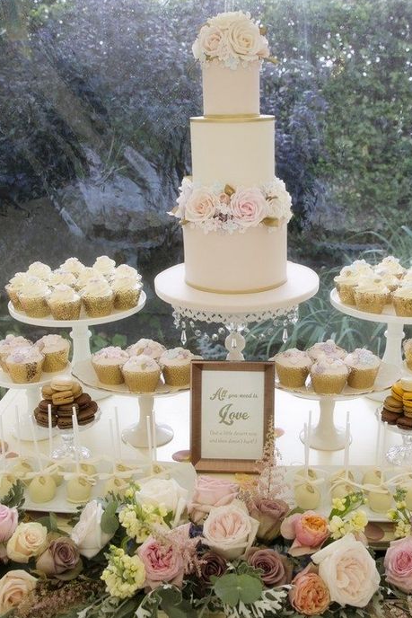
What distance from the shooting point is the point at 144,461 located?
2160mm

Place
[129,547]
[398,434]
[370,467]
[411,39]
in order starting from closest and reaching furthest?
[129,547] → [370,467] → [398,434] → [411,39]

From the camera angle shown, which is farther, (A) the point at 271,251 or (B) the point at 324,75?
(B) the point at 324,75

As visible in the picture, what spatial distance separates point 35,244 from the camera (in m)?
3.29

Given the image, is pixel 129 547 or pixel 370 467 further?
pixel 370 467

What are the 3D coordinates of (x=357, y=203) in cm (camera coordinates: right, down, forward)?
(67, -47, 320)

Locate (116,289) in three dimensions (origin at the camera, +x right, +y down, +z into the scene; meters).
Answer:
(-0.32, -0.07, 2.58)

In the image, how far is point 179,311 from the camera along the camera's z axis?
2.29m

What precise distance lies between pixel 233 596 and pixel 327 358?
937 mm

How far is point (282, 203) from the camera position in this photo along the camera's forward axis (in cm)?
223

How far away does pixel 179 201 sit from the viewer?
2333 millimetres

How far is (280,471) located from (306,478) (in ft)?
0.38

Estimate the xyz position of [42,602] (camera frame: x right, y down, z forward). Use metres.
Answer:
(-0.36, 0.64, 1.60)

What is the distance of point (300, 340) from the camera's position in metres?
3.35

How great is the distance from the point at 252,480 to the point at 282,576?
0.42 metres

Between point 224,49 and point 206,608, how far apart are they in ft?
5.02

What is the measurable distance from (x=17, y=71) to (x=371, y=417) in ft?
6.48

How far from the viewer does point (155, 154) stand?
3.16 meters

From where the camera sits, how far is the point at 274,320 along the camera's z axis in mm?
3341

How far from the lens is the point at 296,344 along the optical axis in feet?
11.0

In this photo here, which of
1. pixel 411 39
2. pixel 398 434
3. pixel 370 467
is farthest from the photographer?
pixel 411 39

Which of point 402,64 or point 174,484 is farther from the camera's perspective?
point 402,64

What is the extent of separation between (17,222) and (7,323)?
0.50 metres
